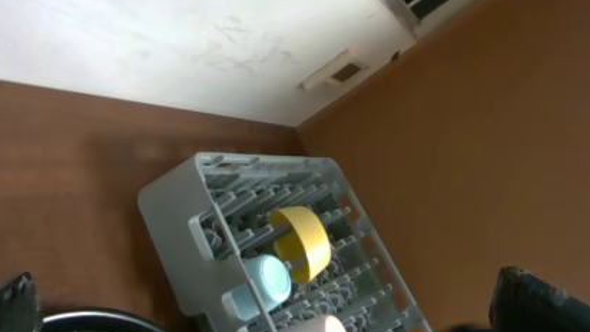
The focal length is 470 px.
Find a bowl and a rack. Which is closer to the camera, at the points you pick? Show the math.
Bowl: at (301, 239), depth ≈ 65.3 cm
Rack: at (185, 203), depth ≈ 56.0 cm
Compare the depths: 56.0 < 65.3
Closer: rack
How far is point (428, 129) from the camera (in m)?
1.04
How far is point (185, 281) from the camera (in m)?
0.55
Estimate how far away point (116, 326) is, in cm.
45.1
